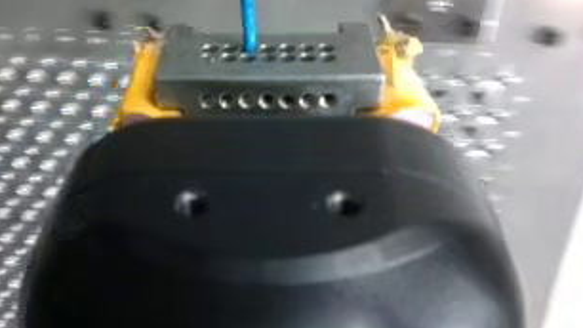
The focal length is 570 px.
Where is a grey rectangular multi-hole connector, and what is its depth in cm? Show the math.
Location: (311, 73)
Edges: (158, 71), (379, 69)
Span in the image = √((379 − 158)² + (71 − 69)²) = 221 px
True span ≈ 5.5 cm
Distance = focal length × true span ÷ span in the image = 570 × 5.5 ÷ 221 = 14.2 cm
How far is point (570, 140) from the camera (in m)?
0.32
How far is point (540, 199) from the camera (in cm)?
33.5
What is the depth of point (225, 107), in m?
0.14
